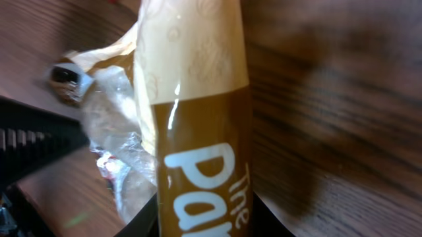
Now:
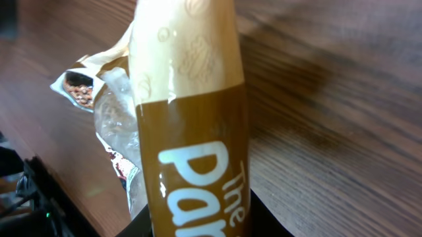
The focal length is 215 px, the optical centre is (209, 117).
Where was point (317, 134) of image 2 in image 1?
[298, 167]
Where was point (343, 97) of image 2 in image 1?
[326, 120]
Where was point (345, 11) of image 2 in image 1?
[319, 4]
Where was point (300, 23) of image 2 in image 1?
[262, 24]
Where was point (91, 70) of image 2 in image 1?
moved
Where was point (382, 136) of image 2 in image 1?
[383, 172]
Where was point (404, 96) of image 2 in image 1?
[410, 118]
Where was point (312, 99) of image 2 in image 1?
[287, 123]
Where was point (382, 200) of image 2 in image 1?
out of view
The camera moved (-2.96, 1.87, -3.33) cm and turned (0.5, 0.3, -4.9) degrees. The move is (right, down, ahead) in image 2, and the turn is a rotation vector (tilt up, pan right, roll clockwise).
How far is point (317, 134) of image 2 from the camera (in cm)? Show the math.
In image 1: (298, 167)
Lens distortion: small
Corrected for the turn = (298, 167) rotated by (-0.5, -0.3, 4.9) degrees = (292, 176)
Parallax in y = 176 - 134 = 42 px
Pixels from centre = 176 - 117 = 59 px
Depth = (focal length × move down - pixels from centre × move ahead) / parallax = (215 × 1.87 - 59 × (-3.33)) / 42 = (402.05 - (-196.47)) / 42 = 598.52 / 42 = 14.3 cm
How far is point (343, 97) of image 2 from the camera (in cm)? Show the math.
In image 1: (326, 120)
Lens distortion: small
Corrected for the turn = (326, 120) rotated by (-0.5, -0.3, 4.9) degrees = (324, 132)
Parallax in y = 132 - 97 = 35 px
Pixels from centre = 132 - 117 = 15 px
Depth = (focal length × move down - pixels from centre × move ahead) / parallax = (215 × 1.87 - 15 × (-3.33)) / 35 = (402.05 - (-49.95)) / 35 = 452 / 35 = 12.9 cm
